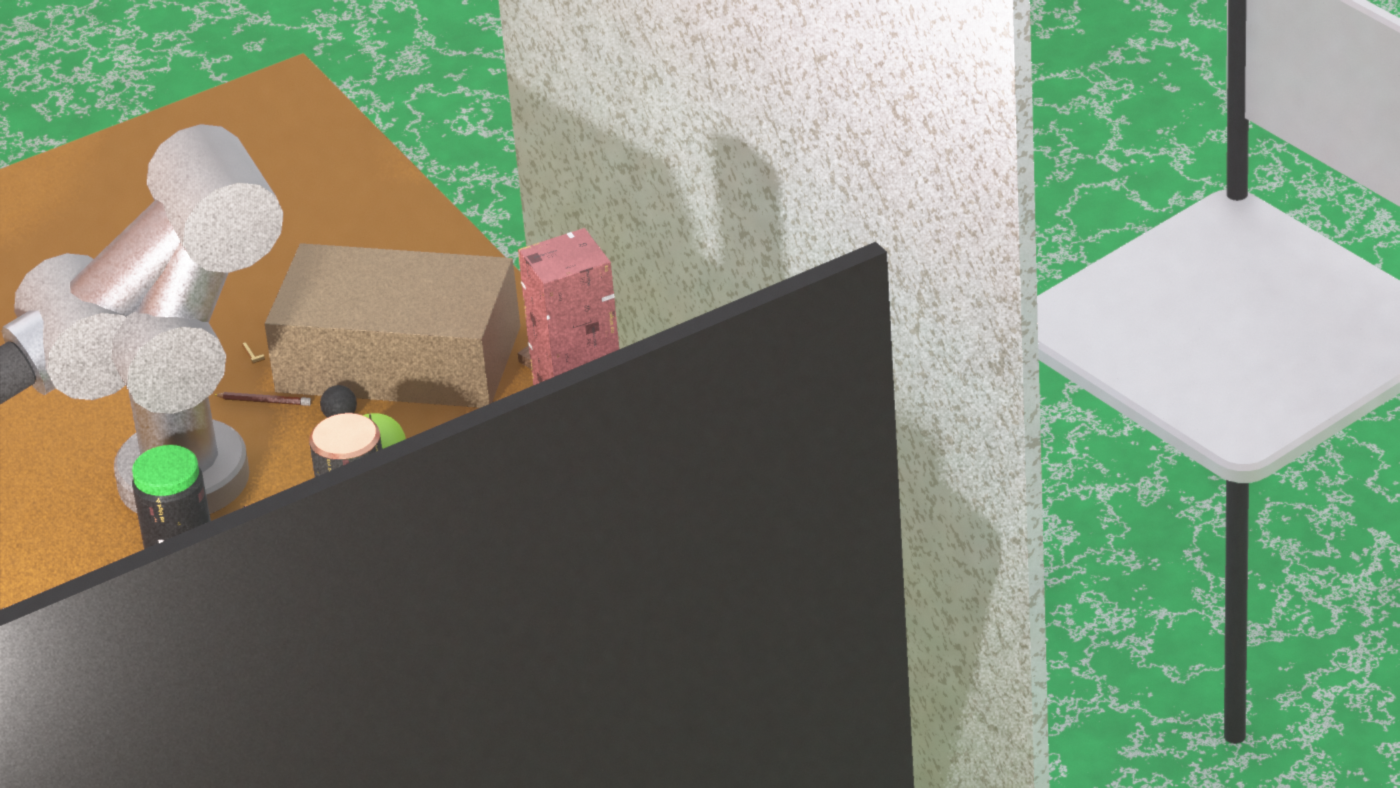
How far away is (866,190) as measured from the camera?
191.54 inches

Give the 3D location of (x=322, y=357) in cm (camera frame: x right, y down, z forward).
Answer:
(-40.9, -4.0, 490.3)

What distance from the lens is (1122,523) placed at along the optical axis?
6098mm

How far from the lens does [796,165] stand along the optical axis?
500.0 centimetres

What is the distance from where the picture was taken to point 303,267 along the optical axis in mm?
4963

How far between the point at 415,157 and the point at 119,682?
2919mm

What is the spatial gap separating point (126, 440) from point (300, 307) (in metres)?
0.237

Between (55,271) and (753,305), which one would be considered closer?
(753,305)

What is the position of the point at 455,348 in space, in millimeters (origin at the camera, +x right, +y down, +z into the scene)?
(-262, -49, 4857)

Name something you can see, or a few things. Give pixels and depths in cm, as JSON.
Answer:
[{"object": "ball", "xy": [338, 401], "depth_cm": 487.5}, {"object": "box", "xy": [567, 303], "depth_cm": 478.5}]

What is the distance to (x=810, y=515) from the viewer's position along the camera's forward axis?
437.9 centimetres

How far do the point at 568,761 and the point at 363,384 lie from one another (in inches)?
27.21

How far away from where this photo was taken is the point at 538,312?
4.809 meters

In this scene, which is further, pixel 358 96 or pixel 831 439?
pixel 358 96

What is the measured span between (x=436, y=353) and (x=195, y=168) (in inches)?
15.56

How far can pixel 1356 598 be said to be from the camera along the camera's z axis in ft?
19.518

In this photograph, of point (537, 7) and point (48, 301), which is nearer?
point (48, 301)

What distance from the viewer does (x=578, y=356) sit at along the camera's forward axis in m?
4.832
